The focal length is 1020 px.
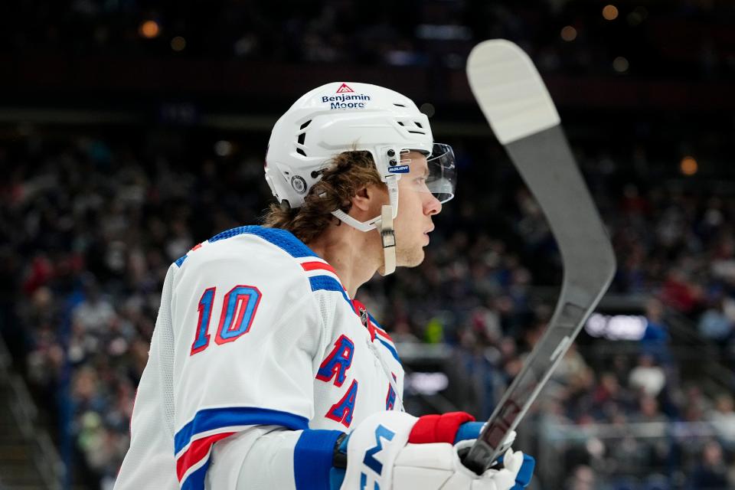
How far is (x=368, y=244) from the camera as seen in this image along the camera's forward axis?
2223 mm

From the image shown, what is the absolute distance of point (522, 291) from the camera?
13.4 m

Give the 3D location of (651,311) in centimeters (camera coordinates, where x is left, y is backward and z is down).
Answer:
(-344, -1234, 81)

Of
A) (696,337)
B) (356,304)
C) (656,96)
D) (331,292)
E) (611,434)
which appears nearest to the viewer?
(331,292)

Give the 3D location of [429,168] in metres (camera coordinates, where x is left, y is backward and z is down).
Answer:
(-0.14, -2.31, -0.17)

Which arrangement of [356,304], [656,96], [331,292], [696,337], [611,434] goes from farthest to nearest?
[656,96] → [696,337] → [611,434] → [356,304] → [331,292]

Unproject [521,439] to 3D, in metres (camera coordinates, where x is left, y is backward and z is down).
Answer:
(-1.35, -8.90, 1.70)

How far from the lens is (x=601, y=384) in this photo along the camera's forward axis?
10219mm

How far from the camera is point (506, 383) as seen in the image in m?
9.61

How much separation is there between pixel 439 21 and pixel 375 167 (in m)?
17.7

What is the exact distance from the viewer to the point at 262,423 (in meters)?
1.64

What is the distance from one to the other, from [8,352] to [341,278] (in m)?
9.06

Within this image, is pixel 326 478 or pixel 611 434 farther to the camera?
pixel 611 434

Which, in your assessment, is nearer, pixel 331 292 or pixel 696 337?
pixel 331 292

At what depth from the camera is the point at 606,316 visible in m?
12.6

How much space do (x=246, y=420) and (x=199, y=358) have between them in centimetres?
15

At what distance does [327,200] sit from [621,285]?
42.1 feet

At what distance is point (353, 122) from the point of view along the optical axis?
213cm

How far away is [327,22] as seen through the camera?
1845 cm

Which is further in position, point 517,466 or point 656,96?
point 656,96

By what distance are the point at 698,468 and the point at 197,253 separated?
8030 mm

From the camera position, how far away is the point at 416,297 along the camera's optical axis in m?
13.0

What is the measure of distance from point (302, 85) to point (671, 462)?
10.8 meters
